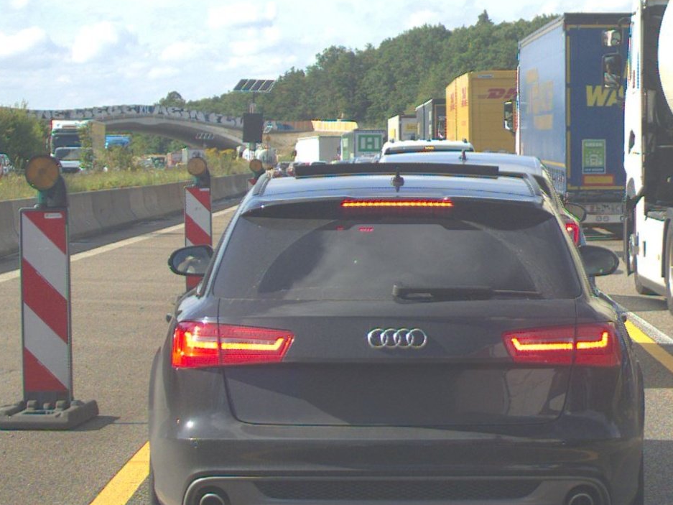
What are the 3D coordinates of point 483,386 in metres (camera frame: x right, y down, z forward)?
(0.50, 0.45, 8.32)

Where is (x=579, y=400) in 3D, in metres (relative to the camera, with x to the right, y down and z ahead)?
(0.84, 0.51, 8.50)

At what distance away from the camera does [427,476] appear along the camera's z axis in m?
8.30

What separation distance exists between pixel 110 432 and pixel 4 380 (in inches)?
130

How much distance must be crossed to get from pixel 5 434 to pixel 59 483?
208 centimetres

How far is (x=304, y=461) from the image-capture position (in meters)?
8.48

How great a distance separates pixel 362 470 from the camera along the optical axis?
8.48 m

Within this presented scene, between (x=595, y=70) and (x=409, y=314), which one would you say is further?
(x=595, y=70)

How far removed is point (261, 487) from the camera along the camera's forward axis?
8.49 metres

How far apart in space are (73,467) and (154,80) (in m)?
2.69

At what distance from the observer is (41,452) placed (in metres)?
12.8

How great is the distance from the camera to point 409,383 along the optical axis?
8.47 metres

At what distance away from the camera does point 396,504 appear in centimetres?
848

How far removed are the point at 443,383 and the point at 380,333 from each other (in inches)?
11.1

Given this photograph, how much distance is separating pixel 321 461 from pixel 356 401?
0.83 feet

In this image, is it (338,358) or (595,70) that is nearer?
(338,358)

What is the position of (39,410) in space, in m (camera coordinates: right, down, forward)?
(-1.65, 0.88, 13.87)

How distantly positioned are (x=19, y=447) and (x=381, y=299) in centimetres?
492

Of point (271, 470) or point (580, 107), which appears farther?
point (580, 107)

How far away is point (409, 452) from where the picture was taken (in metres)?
8.39

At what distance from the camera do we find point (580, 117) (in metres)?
42.6
